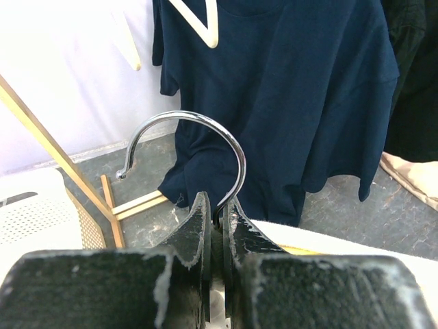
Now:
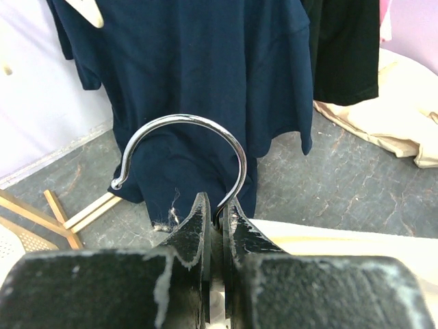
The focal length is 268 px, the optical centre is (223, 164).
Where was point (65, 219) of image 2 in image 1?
[113, 205]
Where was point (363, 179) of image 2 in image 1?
[414, 241]
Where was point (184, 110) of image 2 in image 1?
[249, 132]
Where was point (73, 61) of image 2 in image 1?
[160, 67]
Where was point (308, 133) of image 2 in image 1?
[370, 181]
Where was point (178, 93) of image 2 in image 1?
[246, 115]
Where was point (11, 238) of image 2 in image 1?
[72, 209]
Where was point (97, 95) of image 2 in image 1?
[169, 101]
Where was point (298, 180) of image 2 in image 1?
[342, 225]
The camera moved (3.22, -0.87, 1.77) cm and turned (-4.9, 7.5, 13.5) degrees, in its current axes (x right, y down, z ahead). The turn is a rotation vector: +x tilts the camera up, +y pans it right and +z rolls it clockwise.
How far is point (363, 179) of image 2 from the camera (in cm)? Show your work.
Match in image 1: (414, 241)
Lens distortion: small
Corrected for the turn = (414, 241) rotated by (4.9, -7.5, -13.5) degrees = (372, 174)
Parallax in x = 372 - 363 = 9 px, too small to triangulate
Depth by eye ≈ 58.1 cm
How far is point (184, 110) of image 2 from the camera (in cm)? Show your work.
Match in image 1: (249, 132)
Lens distortion: small
Corrected for the turn = (249, 132) rotated by (4.9, -7.5, -13.5) degrees = (203, 108)
Parallax in x = 203 - 184 = 19 px
Pixels from centre = 203 - 223 = -20 px
Depth = (focal length * move right - pixels from centre * move ahead) / parallax = (268 * 3.22 - (-20) * 1.77) / 19 = (862.96 - (-35.4)) / 19 = 898.36 / 19 = 47.3 cm
